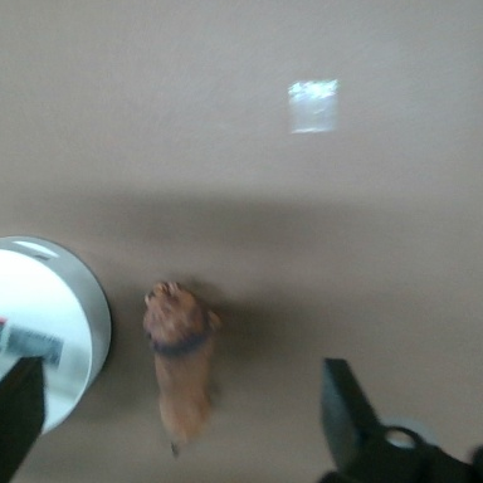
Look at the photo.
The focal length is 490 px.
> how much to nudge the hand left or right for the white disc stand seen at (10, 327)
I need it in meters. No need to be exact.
0.11 left
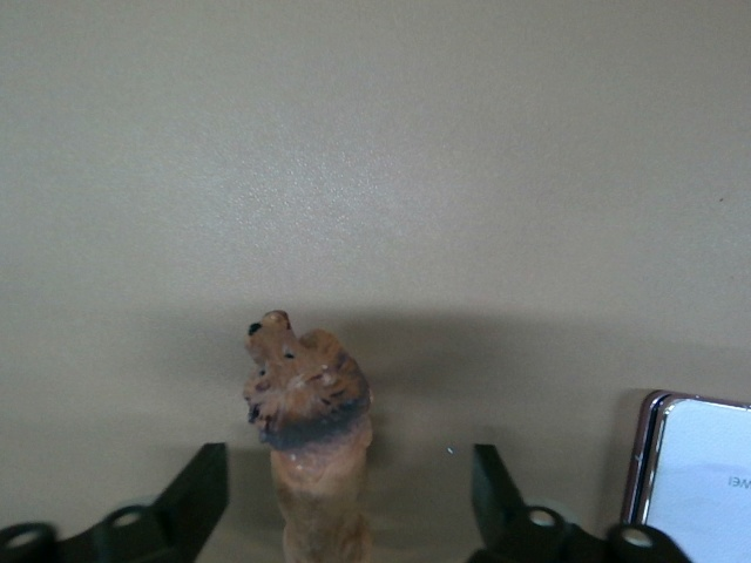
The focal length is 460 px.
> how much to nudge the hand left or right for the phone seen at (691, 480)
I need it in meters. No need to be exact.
0.14 right
